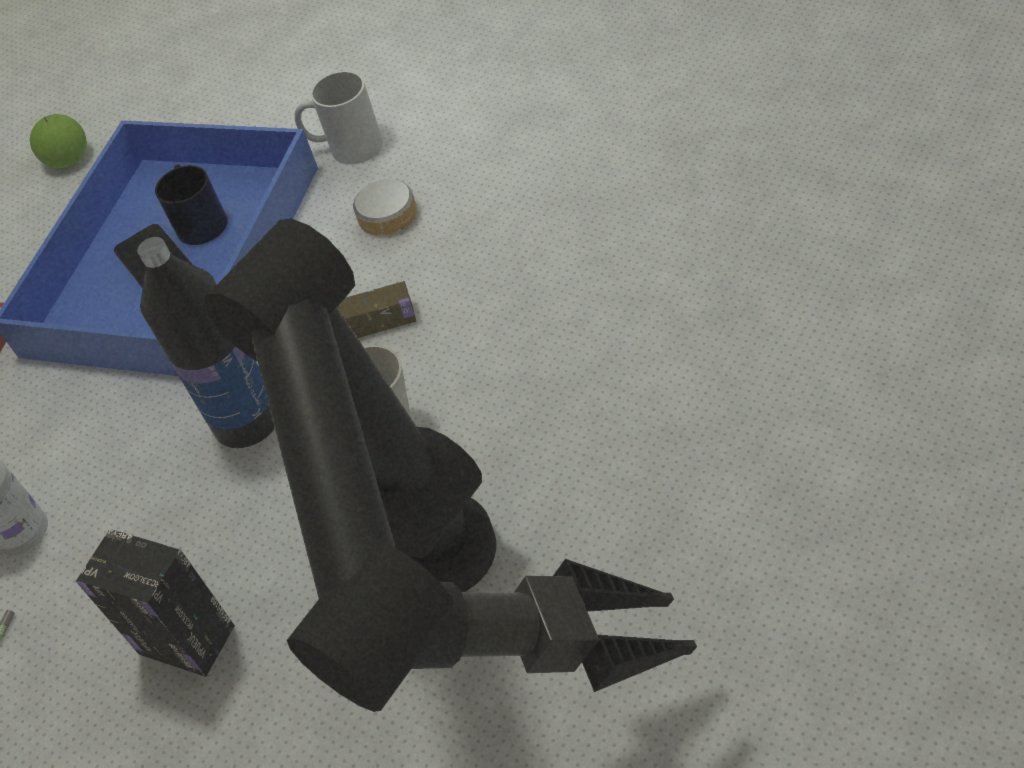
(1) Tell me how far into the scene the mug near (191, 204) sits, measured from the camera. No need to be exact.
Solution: 177 cm
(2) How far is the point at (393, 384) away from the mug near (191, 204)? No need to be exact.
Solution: 50 cm
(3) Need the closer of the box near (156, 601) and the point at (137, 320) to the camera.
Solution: The box near (156, 601)
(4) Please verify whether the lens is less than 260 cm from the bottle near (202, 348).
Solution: Yes
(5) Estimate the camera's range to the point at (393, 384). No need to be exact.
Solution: 147 cm
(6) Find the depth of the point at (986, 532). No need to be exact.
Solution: 134 cm
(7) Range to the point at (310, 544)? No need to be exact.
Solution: 105 cm
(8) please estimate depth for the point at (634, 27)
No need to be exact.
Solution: 197 cm
